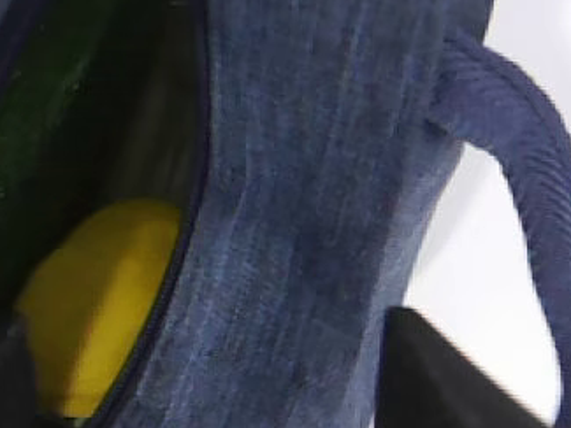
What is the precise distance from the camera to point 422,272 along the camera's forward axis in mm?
324

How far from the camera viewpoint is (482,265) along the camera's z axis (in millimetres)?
322

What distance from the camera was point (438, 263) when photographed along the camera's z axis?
1.060 ft

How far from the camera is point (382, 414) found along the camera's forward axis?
0.115m

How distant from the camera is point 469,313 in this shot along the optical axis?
12.72 inches

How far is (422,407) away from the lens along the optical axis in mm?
99

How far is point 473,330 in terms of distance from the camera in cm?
32.3

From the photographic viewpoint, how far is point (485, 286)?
32.2cm
